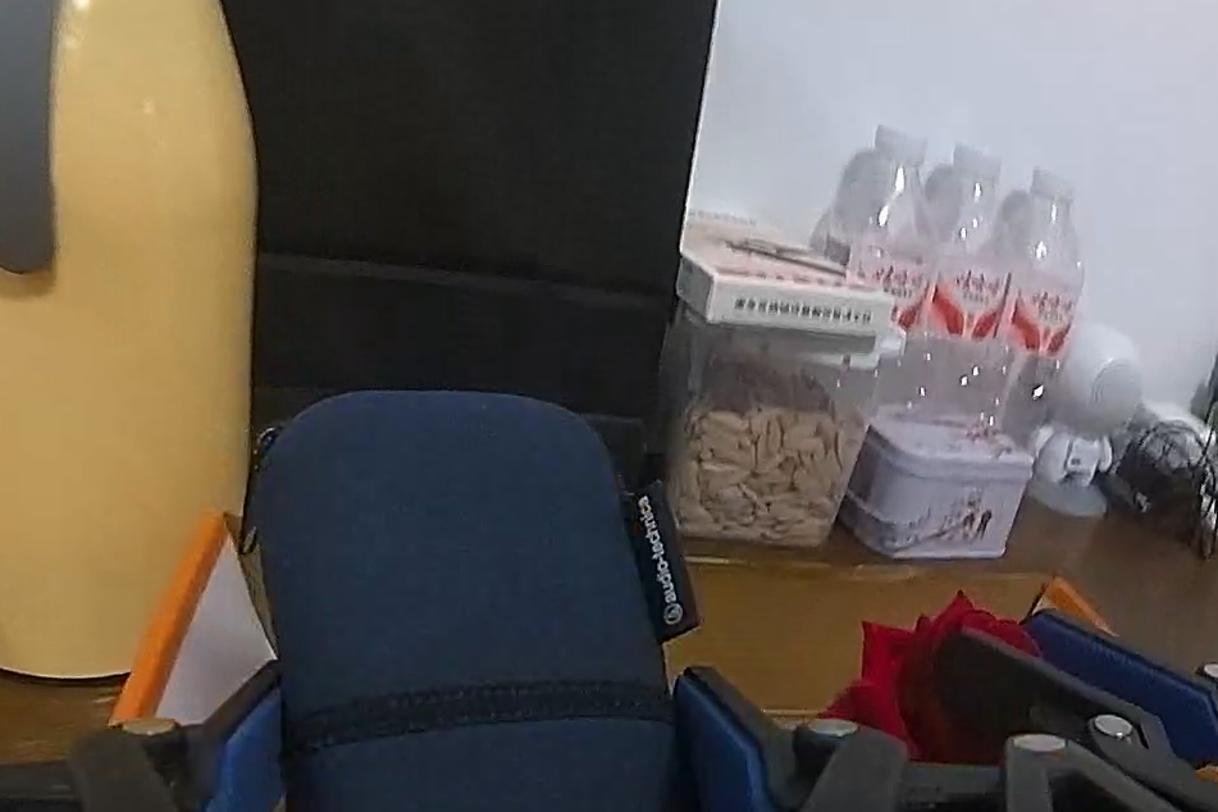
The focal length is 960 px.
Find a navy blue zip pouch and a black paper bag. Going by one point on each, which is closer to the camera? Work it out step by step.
Navy blue zip pouch: at (462, 617), depth ≈ 13.4 cm
Black paper bag: at (475, 131), depth ≈ 41.2 cm
Depths: 13.4 < 41.2
Answer: navy blue zip pouch
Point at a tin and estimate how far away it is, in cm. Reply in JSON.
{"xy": [936, 489], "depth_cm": 48.7}
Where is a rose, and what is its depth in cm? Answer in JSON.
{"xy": [924, 656], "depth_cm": 18.5}
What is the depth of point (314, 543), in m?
0.143
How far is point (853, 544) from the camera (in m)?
0.509
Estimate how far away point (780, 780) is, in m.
0.101
